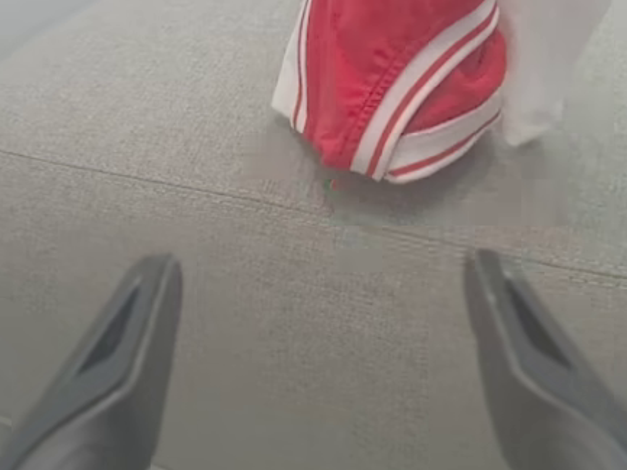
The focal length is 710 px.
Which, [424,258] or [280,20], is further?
[280,20]

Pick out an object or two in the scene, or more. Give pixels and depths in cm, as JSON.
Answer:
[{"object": "grey seat", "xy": [424, 323], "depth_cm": 34.6}]

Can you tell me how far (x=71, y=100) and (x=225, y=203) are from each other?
0.441ft

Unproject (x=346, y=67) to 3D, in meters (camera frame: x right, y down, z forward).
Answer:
(0.016, -0.078, 0.327)

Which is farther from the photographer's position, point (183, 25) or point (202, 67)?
point (183, 25)

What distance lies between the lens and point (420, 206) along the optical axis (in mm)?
352

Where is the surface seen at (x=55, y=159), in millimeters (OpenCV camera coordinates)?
(-148, -44, 412)

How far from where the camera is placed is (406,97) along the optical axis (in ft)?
1.028

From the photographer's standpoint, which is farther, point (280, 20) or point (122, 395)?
point (280, 20)

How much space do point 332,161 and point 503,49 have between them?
3.69 inches

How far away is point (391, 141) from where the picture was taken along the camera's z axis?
1.048ft

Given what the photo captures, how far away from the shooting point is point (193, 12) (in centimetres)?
51.1

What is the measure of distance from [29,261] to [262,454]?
0.596 feet

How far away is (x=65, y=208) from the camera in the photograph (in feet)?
1.329

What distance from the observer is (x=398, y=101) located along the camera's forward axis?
0.315m

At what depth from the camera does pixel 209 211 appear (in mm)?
377

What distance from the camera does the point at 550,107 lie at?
343 mm

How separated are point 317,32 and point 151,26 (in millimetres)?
198
